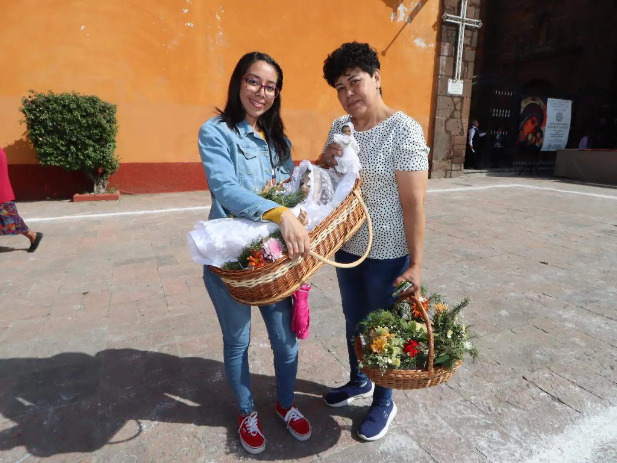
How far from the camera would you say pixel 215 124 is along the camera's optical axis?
1.74m

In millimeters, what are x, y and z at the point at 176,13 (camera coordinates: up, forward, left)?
(4307, 8098, 2584)

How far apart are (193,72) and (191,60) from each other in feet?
0.76

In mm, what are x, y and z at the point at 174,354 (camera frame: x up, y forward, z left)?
(-847, 2830, 921)

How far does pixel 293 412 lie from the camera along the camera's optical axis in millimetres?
2063

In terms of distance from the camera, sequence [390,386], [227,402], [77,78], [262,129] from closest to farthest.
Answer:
[390,386] < [262,129] < [227,402] < [77,78]

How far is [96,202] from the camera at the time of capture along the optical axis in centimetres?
780

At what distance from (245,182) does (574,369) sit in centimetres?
239

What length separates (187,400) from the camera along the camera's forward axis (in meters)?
2.36

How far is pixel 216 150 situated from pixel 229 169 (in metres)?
0.09

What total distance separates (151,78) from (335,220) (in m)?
8.02

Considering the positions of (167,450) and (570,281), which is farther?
(570,281)

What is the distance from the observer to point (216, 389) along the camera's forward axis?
97.0 inches

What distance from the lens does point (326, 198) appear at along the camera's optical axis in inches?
68.3

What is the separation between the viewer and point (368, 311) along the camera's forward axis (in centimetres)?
203

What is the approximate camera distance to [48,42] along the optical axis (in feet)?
24.5

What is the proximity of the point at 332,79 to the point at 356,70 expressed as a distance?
0.46 ft

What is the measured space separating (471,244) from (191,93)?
6.48 meters

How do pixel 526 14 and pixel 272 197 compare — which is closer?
pixel 272 197

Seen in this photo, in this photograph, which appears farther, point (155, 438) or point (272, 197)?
point (155, 438)

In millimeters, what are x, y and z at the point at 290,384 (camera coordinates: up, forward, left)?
(-764, 2023, 85)

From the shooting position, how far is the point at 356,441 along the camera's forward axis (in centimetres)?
202

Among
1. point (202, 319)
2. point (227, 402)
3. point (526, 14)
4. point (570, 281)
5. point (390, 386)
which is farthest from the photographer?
point (526, 14)
